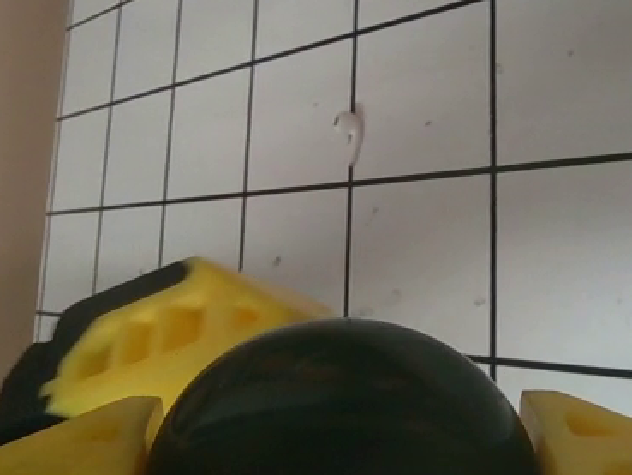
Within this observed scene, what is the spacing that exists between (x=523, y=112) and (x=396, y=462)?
309 mm

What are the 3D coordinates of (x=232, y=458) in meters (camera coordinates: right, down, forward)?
(-0.009, 0.024, 0.075)

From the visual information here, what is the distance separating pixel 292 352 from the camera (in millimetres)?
81

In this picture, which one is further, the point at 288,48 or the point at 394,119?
the point at 288,48

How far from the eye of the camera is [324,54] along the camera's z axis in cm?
45.5

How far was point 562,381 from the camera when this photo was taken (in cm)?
32.7

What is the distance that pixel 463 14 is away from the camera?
38.1 cm

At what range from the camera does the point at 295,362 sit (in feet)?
0.260

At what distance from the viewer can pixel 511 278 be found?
1.146 feet

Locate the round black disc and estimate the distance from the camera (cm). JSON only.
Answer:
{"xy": [345, 462], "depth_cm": 7.4}

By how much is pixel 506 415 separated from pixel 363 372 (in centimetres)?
1.8

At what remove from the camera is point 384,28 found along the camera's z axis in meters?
0.420

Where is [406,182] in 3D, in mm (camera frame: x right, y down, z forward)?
(54, -33, 399)

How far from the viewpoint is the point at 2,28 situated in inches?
29.50

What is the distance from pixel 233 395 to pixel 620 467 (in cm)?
4.2

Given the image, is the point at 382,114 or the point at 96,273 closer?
the point at 382,114

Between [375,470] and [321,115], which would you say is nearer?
[375,470]

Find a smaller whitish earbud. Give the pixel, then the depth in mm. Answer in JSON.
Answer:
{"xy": [345, 127], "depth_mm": 429}

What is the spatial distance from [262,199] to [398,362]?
409 millimetres
